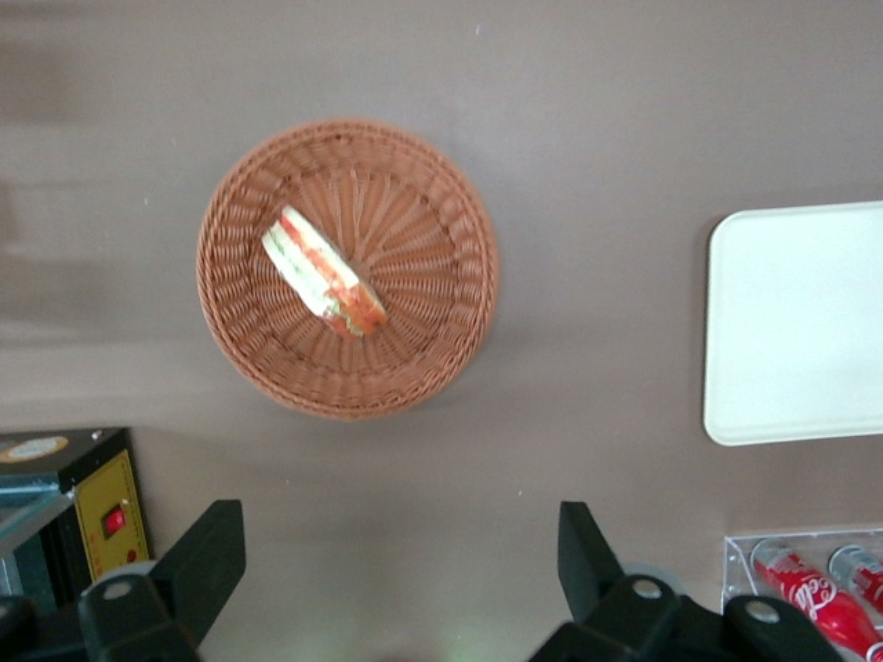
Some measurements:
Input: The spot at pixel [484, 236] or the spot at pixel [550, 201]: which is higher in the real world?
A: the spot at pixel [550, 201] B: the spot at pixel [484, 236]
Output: B: the spot at pixel [484, 236]
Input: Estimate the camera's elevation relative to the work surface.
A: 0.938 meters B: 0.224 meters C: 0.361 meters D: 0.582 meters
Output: D: 0.582 meters
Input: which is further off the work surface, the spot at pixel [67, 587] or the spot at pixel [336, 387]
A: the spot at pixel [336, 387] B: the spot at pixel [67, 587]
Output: B: the spot at pixel [67, 587]
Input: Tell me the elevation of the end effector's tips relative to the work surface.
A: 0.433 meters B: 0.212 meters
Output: A: 0.433 meters
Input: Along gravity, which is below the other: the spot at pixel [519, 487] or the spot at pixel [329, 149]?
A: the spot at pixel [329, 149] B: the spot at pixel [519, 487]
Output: B: the spot at pixel [519, 487]
